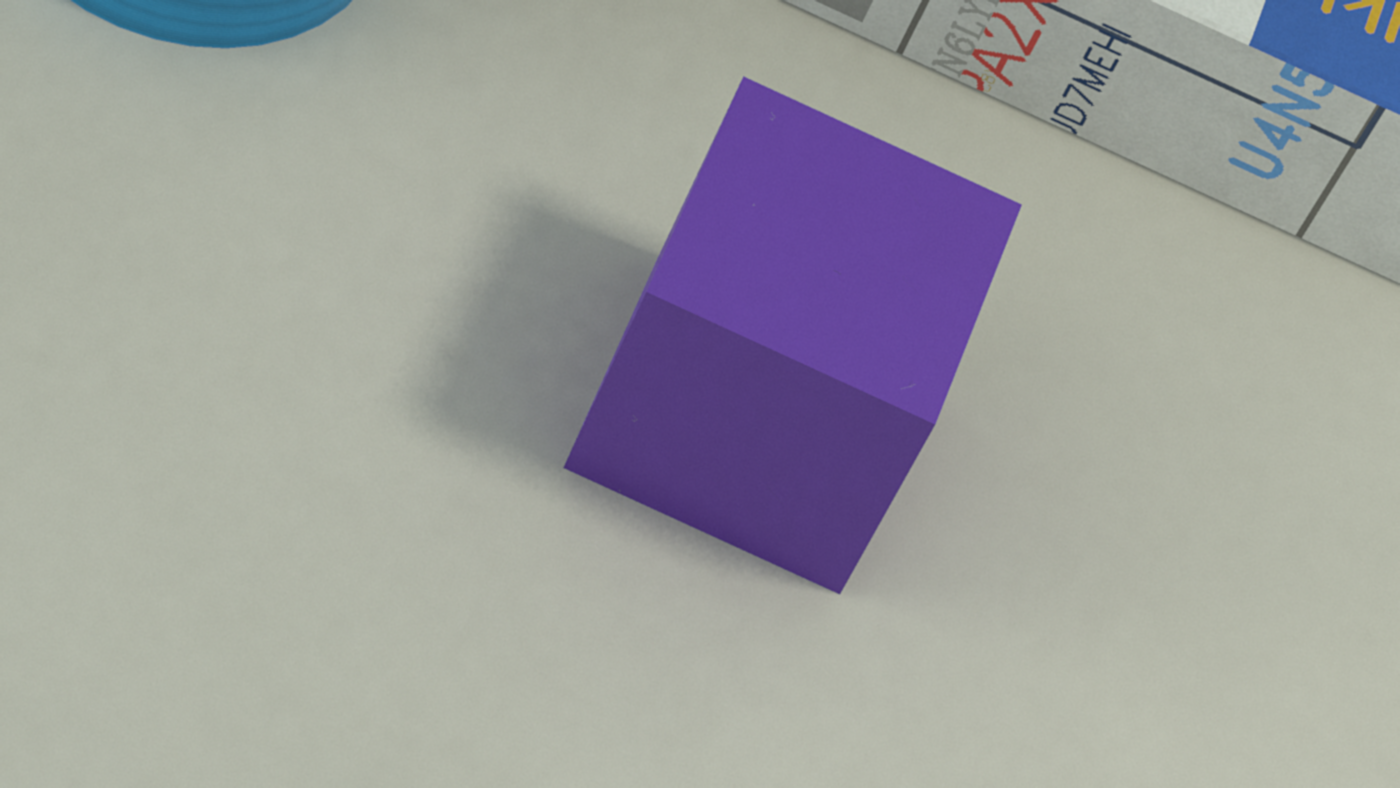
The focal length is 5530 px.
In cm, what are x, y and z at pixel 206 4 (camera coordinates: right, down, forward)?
(-8.0, -6.3, 89.1)

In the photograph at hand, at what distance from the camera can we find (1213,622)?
0.892m

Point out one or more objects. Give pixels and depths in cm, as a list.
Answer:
- cube [795,337]: 83.8 cm

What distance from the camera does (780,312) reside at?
0.840 m

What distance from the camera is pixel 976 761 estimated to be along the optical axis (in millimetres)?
862

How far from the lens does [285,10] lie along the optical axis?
898mm

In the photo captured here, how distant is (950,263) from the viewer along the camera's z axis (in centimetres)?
85.5

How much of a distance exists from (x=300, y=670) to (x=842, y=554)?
89 mm

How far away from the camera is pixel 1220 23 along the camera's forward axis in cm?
91.4

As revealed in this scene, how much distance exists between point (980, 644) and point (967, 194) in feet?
0.236

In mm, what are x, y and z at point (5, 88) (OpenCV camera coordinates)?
(-111, -49, 884)

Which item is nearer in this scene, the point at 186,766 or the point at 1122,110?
the point at 186,766

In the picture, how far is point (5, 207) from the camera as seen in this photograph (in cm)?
87.0

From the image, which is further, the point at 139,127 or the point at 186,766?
the point at 139,127

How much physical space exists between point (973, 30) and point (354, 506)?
148 mm

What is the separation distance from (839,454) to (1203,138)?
0.119 m

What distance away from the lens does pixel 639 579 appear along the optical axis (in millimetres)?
864
